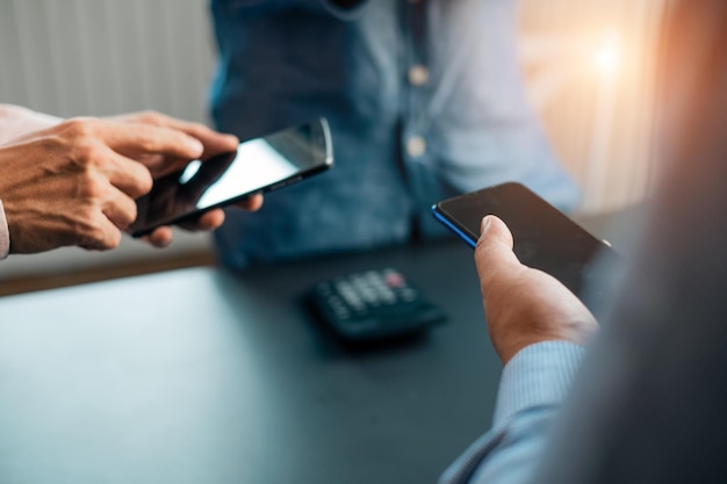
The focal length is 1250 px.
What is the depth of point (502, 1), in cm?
121.3
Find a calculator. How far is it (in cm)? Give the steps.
Position in the image: (373, 305)
Opposite edges: (309, 300), (444, 313)
Span in pixels = sqrt((444 - 309)^2 + (313 - 300)^2) = 136 px
True span ≈ 10.7 cm
Distance = focal length * true span / span in pixels = 1250 * 10.7 / 136 = 98.3 cm
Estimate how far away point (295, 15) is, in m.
1.153
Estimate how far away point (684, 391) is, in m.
0.557
